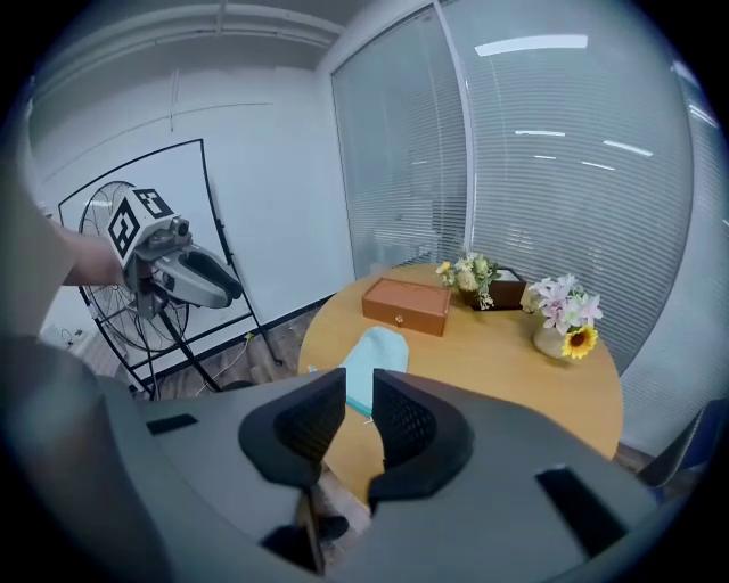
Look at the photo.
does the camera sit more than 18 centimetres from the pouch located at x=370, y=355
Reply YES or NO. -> YES
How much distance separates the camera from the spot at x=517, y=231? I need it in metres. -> approx. 0.648 metres
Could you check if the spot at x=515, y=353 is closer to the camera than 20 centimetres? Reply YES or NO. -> NO
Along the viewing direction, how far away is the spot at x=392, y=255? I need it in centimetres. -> approx. 138.8 centimetres
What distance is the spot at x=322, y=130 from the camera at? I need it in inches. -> approx. 53.0 inches
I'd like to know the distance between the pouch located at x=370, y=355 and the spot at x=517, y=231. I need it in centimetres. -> approx. 89.0 centimetres
